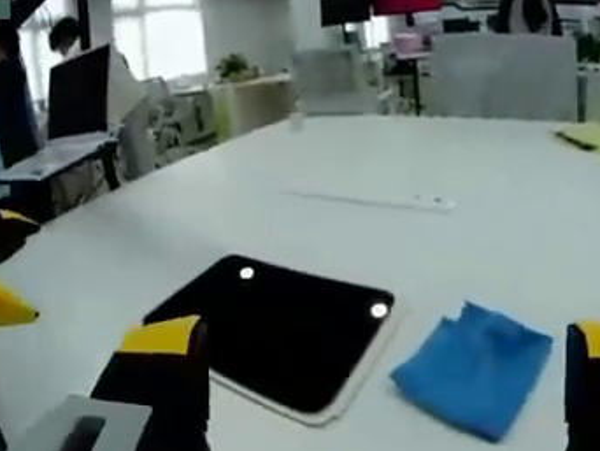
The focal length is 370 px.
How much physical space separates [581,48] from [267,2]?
573.5 cm

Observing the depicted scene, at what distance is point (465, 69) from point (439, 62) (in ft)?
0.295

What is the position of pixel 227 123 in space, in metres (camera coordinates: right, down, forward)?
(-0.853, -1.123, 4.050)

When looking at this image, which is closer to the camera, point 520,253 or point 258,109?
point 520,253

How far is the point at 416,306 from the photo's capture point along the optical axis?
0.341 meters

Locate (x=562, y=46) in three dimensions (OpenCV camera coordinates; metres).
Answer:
(0.761, -0.509, 0.786)

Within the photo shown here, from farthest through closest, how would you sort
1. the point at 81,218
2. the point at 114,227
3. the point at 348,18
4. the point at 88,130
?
the point at 348,18
the point at 88,130
the point at 81,218
the point at 114,227

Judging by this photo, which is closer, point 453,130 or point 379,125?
point 453,130

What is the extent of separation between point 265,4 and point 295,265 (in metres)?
7.119

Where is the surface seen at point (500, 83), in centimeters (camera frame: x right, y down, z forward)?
(59.7, -41.7, 92.8)

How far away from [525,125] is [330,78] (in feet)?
4.431

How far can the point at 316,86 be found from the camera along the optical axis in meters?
2.035

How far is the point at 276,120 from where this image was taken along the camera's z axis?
4.192m

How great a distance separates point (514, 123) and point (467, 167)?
1.333 ft

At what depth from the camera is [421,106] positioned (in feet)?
10.591

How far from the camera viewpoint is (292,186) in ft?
2.252

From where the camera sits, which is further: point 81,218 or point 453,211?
point 81,218

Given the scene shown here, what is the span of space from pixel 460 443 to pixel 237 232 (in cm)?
41.8

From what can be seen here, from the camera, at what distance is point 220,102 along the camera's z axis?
402.1 centimetres

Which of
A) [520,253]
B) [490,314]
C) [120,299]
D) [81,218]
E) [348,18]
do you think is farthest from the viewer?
[348,18]

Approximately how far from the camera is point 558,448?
0.548ft

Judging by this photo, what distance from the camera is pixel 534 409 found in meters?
0.202

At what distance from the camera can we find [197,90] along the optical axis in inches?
169.12
